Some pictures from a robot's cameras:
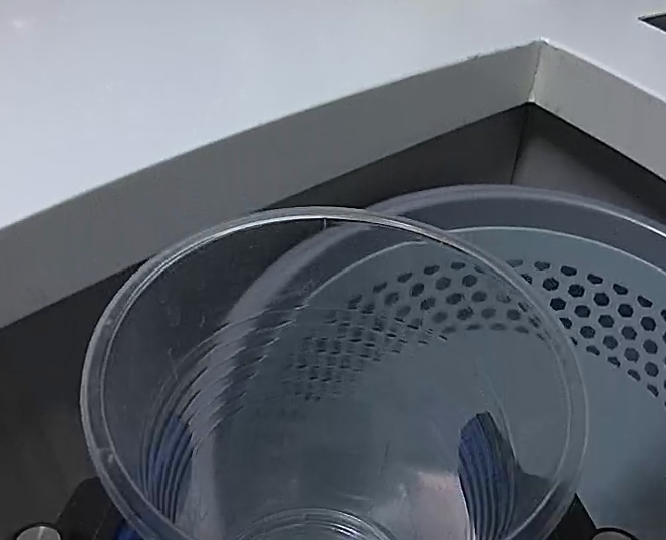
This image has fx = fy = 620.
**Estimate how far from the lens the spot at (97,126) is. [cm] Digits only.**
20.8

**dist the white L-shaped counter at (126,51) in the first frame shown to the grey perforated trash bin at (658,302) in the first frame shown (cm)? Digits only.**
28.5

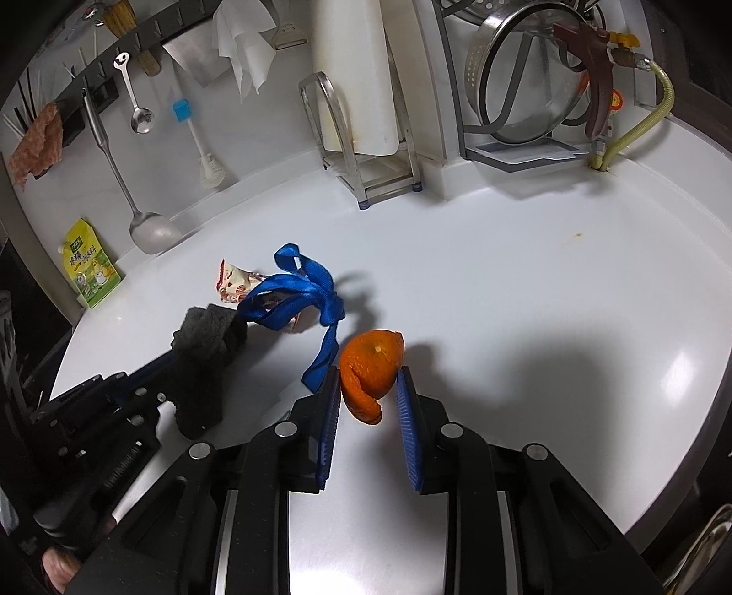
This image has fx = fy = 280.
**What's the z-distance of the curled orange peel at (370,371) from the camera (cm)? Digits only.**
10.9

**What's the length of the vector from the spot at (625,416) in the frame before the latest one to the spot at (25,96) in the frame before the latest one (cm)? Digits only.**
35.1

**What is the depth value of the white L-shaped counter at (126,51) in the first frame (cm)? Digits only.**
25.9

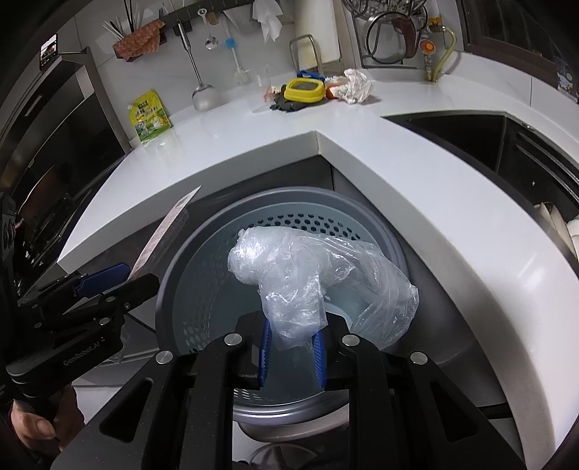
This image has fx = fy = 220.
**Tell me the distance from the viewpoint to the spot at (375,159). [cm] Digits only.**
17.5

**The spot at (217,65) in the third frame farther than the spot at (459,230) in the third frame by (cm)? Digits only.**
42.7

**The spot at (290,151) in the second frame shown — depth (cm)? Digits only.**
43.1

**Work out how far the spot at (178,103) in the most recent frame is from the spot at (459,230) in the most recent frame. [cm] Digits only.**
84.9

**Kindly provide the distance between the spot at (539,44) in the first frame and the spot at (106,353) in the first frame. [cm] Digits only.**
26.6

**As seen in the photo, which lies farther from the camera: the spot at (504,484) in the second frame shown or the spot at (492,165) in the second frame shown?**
spot at (492,165) in the second frame shown

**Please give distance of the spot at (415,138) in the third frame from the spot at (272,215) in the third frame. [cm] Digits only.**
21.0

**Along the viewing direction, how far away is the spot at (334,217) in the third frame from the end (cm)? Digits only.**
10.5

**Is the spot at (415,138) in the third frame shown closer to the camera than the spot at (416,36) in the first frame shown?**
yes

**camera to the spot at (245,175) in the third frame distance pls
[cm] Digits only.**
26.7

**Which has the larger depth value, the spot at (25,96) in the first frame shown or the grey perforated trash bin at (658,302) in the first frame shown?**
grey perforated trash bin at (658,302) in the first frame shown

